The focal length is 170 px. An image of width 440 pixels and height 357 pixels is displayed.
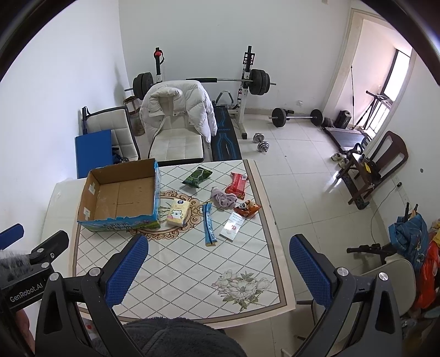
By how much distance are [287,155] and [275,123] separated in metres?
0.615

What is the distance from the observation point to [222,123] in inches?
73.02

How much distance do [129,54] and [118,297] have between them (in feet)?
7.790

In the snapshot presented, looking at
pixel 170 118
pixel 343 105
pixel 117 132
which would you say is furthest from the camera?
pixel 343 105

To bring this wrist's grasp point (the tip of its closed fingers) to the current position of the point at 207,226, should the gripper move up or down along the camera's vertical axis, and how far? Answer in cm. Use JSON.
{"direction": "down", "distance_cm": 10.7}

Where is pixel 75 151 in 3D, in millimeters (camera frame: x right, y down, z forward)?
(-1026, -243, 864)

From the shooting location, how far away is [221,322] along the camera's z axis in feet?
1.342

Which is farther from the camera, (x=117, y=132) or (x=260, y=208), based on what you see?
(x=117, y=132)

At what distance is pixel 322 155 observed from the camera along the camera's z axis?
6.415ft

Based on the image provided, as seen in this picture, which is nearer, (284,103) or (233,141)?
(233,141)

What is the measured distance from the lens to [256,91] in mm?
1672

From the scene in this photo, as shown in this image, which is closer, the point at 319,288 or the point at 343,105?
the point at 319,288

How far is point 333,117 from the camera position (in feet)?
7.705

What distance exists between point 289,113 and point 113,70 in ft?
8.308

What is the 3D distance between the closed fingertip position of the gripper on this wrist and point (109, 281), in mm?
89

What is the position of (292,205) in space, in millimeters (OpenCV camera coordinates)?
(696, 195, 1488)

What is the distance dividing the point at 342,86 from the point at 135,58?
3.049 m

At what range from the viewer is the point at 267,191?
1.568m

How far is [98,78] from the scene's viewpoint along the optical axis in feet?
3.293

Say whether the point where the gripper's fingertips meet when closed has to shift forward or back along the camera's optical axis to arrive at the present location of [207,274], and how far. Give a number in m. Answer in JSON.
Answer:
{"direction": "forward", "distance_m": 0.378}

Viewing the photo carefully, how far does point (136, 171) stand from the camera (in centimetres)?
66.8

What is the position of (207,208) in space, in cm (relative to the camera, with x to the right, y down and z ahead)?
(-4.4, 8.6, 63.2)

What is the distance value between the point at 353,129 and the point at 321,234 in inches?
103.22

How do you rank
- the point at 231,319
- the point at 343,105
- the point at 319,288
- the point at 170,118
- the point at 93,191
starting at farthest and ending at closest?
the point at 343,105, the point at 170,118, the point at 93,191, the point at 231,319, the point at 319,288

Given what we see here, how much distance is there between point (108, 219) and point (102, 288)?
0.517m

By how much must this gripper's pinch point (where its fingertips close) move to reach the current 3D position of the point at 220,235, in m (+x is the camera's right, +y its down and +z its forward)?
(0.005, 0.142, 0.463)

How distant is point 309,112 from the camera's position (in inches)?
94.41
